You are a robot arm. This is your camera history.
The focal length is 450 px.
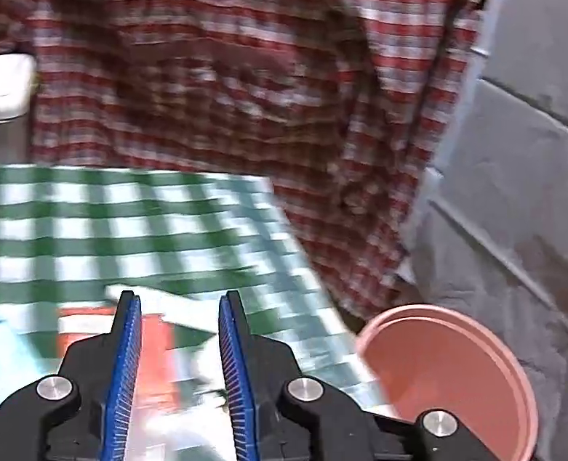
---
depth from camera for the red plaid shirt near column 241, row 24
About 67.0 centimetres from the camera.

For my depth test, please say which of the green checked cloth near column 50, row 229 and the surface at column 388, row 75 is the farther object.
The surface at column 388, row 75 is more distant.

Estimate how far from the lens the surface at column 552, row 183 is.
About 47.2 centimetres.

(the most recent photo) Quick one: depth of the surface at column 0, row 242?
Depth: 36.5 centimetres.

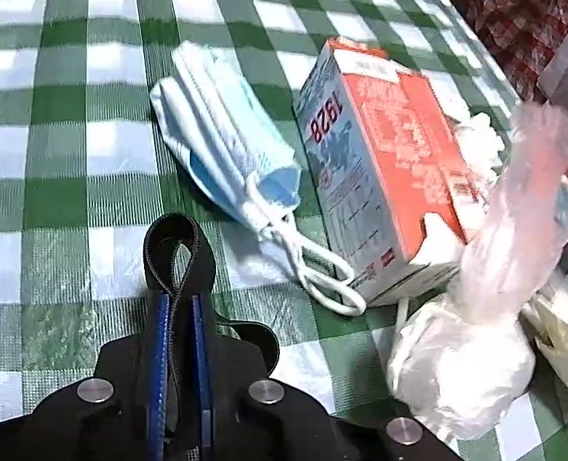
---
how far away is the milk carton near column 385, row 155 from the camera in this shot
Roughly 17.9 centimetres from the viewpoint.

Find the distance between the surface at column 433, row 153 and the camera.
About 19.4 centimetres from the camera.

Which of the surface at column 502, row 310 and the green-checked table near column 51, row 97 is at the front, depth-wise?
The surface at column 502, row 310 is closer to the camera.

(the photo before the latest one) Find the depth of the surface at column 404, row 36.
It's 56.8 centimetres away.

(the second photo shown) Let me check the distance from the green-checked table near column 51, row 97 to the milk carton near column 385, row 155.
I'd say 15.9 centimetres.

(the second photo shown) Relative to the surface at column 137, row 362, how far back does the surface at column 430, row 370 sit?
Looks like 4.7 centimetres.

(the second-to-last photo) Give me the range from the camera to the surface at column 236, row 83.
Roughly 72.2 centimetres from the viewpoint.

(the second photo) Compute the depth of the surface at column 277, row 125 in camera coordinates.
Looks like 23.1 centimetres.

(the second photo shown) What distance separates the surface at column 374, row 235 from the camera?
It's 17.5 centimetres away.

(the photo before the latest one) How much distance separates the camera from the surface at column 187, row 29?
Approximately 68.9 centimetres.

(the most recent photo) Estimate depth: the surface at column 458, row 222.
It's roughly 17.8 centimetres from the lens.

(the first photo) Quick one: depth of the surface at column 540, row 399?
Somewhere near 47.1 centimetres.

